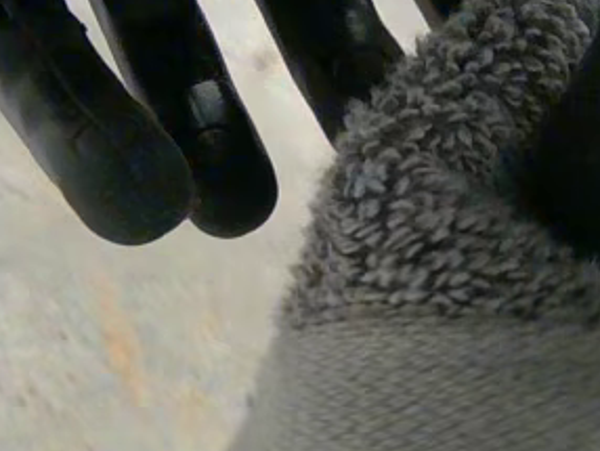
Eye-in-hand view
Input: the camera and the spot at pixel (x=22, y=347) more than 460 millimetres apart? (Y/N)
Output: Y.
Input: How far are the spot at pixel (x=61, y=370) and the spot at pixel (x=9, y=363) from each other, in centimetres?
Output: 3.8 centimetres.
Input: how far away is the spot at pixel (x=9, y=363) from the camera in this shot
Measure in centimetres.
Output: 58.8 centimetres.
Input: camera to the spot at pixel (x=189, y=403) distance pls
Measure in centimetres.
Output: 56.7 centimetres.
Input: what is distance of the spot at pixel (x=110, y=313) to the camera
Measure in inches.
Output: 23.3 inches.
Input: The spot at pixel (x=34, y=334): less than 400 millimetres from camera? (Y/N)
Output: N.
